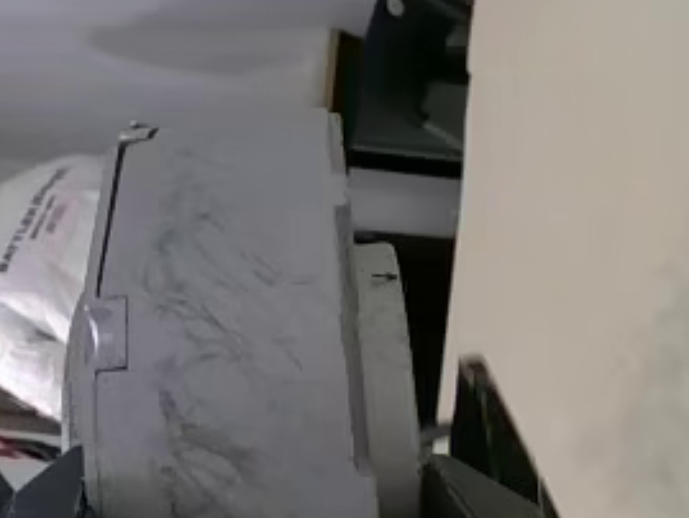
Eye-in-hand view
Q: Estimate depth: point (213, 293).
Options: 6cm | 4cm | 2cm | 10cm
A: 10cm
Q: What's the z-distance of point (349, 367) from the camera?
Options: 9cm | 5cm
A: 9cm
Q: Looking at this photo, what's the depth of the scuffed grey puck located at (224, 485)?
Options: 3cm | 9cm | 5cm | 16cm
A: 9cm
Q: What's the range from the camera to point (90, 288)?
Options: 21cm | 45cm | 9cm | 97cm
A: 9cm
